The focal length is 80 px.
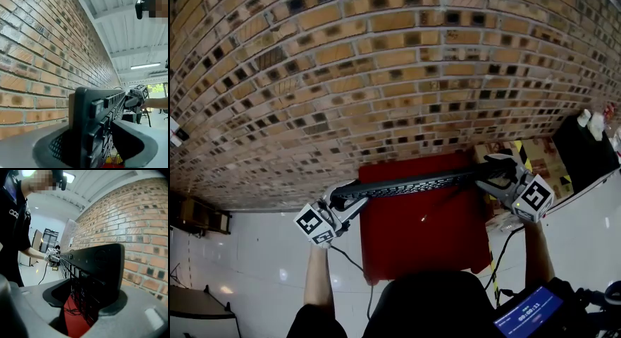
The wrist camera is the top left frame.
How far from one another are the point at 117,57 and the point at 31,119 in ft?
9.66

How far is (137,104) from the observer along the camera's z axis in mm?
352

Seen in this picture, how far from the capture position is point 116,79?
285.9 cm

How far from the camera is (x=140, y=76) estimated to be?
4512 mm

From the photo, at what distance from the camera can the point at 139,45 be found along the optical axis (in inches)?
80.25

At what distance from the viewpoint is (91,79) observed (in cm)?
87.1

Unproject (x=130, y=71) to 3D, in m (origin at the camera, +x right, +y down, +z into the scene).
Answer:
(2.592, -0.730, 3.810)

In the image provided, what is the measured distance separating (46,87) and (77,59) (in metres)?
0.39

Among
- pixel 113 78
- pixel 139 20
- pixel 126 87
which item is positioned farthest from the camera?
pixel 126 87

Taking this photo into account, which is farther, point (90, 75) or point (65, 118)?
point (90, 75)

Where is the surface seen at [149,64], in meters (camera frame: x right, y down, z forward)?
(2.633, -0.799, 2.476)

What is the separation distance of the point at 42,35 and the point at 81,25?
63.4 cm

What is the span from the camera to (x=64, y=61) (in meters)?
0.53

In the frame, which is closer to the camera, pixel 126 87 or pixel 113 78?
pixel 113 78

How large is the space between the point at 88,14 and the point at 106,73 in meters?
1.12

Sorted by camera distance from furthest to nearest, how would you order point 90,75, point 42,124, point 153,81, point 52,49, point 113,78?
point 153,81
point 113,78
point 90,75
point 52,49
point 42,124

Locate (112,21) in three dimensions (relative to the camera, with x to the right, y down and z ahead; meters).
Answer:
(0.599, -1.458, 1.415)

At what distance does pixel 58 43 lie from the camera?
48.7 centimetres

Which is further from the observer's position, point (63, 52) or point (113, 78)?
point (113, 78)

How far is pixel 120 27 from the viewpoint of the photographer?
155.1cm

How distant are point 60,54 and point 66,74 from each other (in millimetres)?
135

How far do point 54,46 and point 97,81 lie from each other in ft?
2.35

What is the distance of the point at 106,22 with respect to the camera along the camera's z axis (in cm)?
148.3
